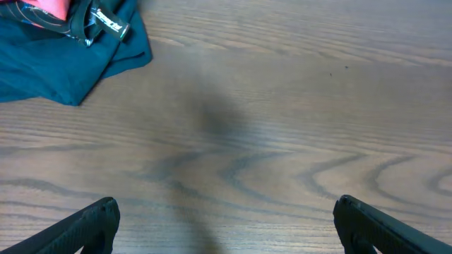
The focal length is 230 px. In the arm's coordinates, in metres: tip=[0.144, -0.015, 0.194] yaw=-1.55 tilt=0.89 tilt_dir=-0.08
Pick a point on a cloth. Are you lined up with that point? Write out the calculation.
Cloth: pixel (52, 69)
Where the gripper would land if it went straight down: (206, 223)
Gap right in the picture ≈ -0.200 m
Gap up in the picture ≈ 0.171 m
Picture right, in the arm's axes = (cos(yaw), sin(yaw)) = (cos(-1.55), sin(-1.55)) = (0.021, -1.000)
Picture up, in the arm's axes = (-sin(yaw), cos(yaw)) = (1.000, 0.021)
Move = gap right × picture right + gap up × picture up = -0.200 × (0.021, -1.000) + 0.171 × (1.000, 0.021) = (0.167, 0.204) m
Target = tip + move = (0.144, -0.015) + (0.167, 0.204) = (0.311, 0.189) m
Length of the move = √(0.167² + 0.204²) = 0.264 m
Lined up (within 0.02 m)? 0.264 ≥ 0.02, so no
